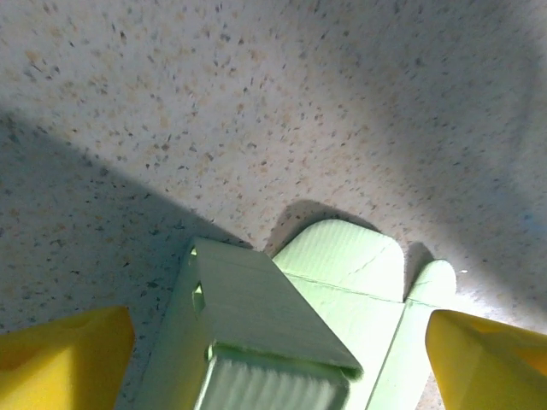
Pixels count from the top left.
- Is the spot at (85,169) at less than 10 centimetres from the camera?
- No.
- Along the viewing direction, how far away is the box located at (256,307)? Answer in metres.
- 0.100 metres.
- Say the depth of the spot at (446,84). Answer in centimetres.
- 19.9 centimetres.
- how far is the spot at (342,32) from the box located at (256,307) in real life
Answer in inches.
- 5.8 inches.
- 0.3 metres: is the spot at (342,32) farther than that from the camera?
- No.
